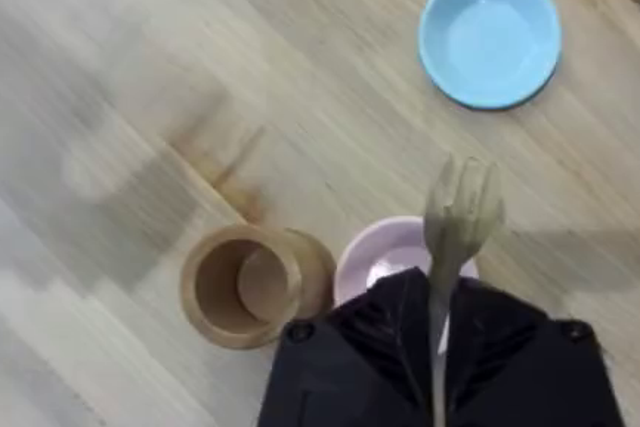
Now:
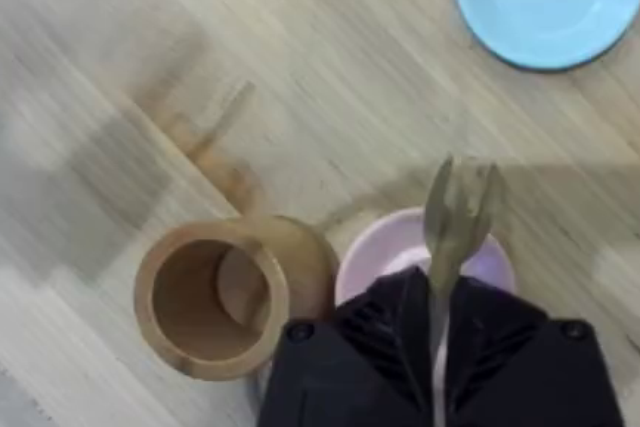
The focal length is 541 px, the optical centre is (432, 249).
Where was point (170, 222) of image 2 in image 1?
[201, 234]
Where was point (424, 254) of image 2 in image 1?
[404, 254]
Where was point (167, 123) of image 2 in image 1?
[196, 159]
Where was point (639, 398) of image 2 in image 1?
hidden
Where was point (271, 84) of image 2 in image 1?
[279, 127]
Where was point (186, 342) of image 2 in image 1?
[220, 321]
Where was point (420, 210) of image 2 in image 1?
[404, 218]
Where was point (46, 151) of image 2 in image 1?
[95, 185]
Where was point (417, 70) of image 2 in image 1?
[393, 113]
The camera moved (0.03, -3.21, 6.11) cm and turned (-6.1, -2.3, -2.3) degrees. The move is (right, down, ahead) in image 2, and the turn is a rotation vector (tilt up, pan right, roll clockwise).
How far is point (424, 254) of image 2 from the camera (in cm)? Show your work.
In image 1: (404, 254)
Lens distortion: small
With the camera's turn undone = (404, 254) rotated by (6.1, 2.3, 2.3) degrees = (427, 196)
Disparity in y = 196 - 254 = -58 px
Pixels from centre = 196 - 249 = -53 px
Depth = (focal length * move down - pixels from centre * move ahead) / disparity = (541 * (-3.21) - (-53) * 6.11) / (-58) = (-1736.61 - (-323.83)) / (-58) = -1412.78 / (-58) = 24.4 cm
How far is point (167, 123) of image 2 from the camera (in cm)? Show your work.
In image 1: (196, 159)
Lens distortion: small
With the camera's turn undone = (196, 159) rotated by (6.1, 2.3, 2.3) degrees = (221, 91)
Disparity in x = 221 - 167 = 54 px
Pixels from centre = 221 - 432 = -211 px
Depth = (focal length * move right - pixels from centre * move ahead) / disparity = (541 * 0.03 - (-211) * 6.11) / 54 = (16.23 - (-1289.21)) / 54 = 1305.44 / 54 = 24.2 cm
